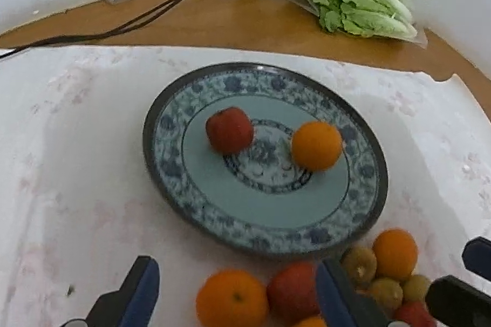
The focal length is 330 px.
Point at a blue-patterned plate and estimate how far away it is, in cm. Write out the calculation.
Position in the image: (253, 201)
Edges: (153, 103), (378, 216)
Size in pixels = √((378 − 153)² + (216 − 103)²) = 252 px
Real size ≈ 17.2 cm
Distance from the camera = focal length × real size ÷ size in pixels = 330 × 17.2 ÷ 252 = 22.5 cm
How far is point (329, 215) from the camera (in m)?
0.212
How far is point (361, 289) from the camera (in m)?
0.178
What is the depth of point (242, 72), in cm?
27.2
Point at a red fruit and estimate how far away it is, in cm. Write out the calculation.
Position in the image: (229, 128)
Edges: (208, 139), (251, 123)
Size in pixels = √((251 − 208)² + (139 − 123)²) = 46 px
Real size ≈ 3.0 cm
Distance from the camera = focal length × real size ÷ size in pixels = 330 × 3.0 ÷ 46 = 21.5 cm
